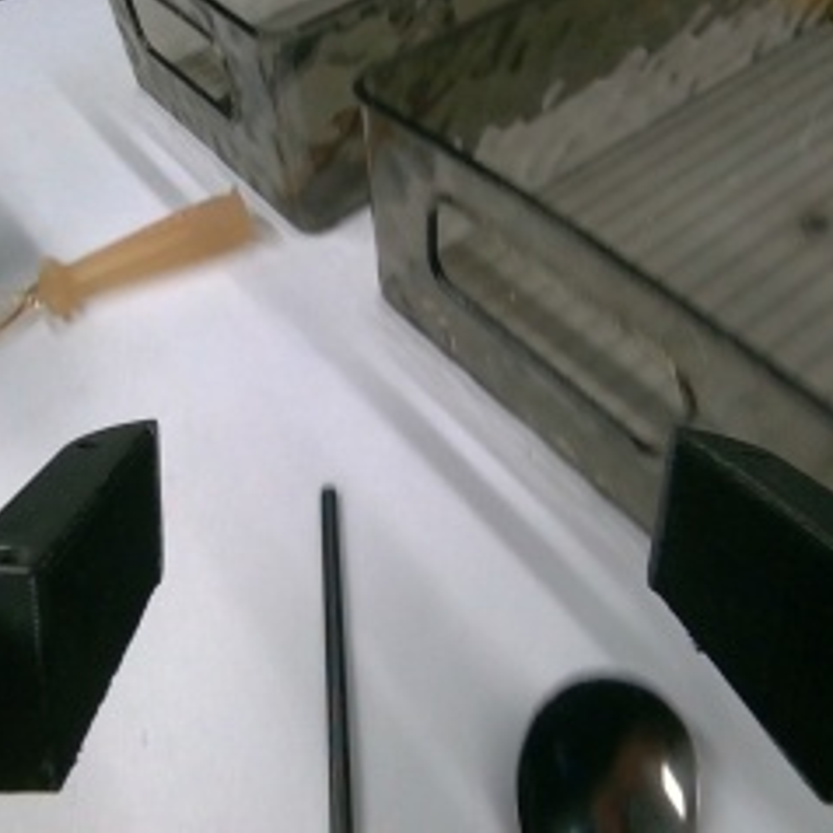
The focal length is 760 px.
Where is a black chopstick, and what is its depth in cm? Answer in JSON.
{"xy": [330, 659], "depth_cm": 18.7}
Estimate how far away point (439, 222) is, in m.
0.20
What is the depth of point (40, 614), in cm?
6.3
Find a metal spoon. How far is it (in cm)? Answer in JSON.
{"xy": [610, 764], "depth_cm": 15.1}
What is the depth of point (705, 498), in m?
0.09
